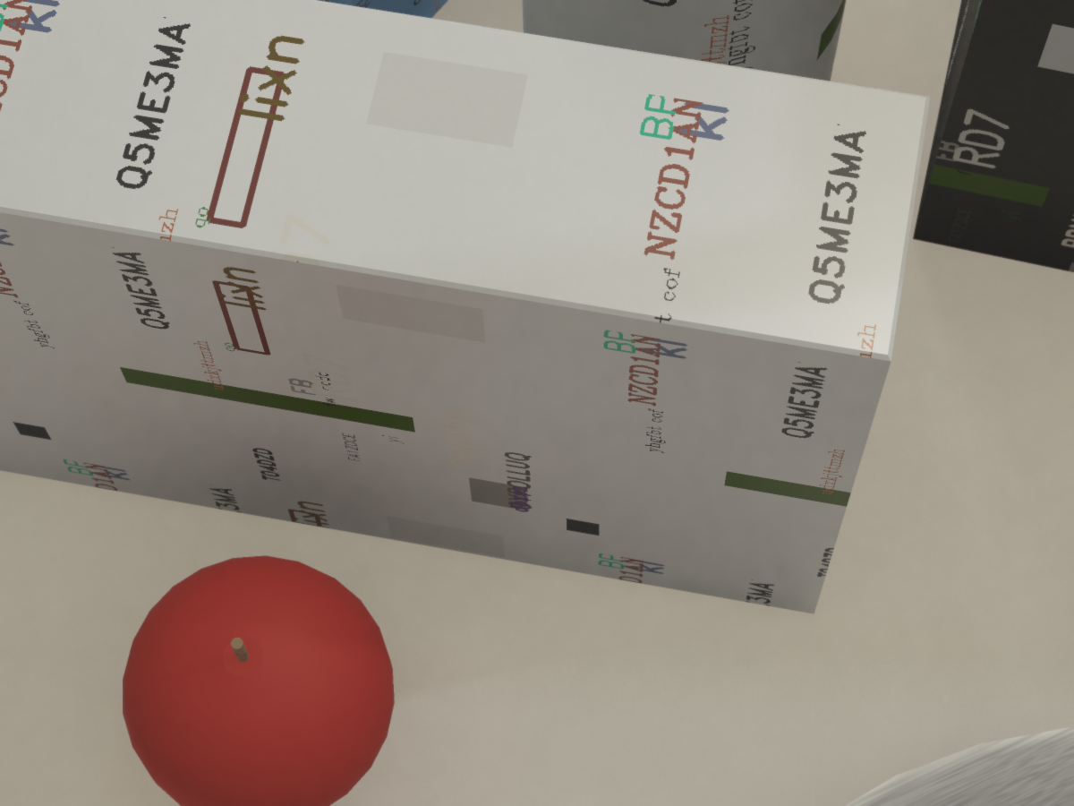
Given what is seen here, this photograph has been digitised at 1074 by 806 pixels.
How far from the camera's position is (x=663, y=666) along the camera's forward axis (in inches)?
22.60

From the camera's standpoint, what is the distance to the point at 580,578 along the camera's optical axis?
58.3 cm

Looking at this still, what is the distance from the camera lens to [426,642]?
0.577 meters

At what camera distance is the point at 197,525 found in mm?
589

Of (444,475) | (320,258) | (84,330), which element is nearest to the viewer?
(320,258)

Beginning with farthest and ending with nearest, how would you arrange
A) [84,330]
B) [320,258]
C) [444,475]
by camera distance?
[444,475]
[84,330]
[320,258]

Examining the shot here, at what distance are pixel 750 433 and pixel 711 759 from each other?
0.378 feet

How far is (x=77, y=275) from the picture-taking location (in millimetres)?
470

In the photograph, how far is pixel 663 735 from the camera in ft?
1.863

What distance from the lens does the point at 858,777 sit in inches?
22.18

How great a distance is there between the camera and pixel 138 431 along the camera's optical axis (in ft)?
1.798

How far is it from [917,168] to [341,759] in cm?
18.2

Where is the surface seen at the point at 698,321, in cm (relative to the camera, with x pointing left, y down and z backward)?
(-2.9, -1.5, -43.8)

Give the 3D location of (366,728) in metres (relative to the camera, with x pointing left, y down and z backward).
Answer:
(0.037, 0.071, -0.529)

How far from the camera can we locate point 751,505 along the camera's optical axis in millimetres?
517

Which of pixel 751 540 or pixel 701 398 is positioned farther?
pixel 751 540

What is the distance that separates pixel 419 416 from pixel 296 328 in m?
0.043

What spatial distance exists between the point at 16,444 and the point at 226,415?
73 millimetres

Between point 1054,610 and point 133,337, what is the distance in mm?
230

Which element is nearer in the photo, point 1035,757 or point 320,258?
point 320,258

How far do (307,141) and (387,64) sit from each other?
0.022 meters

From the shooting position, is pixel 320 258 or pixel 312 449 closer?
pixel 320 258

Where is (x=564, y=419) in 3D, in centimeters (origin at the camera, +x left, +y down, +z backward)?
(-0.6, 0.3, -49.2)
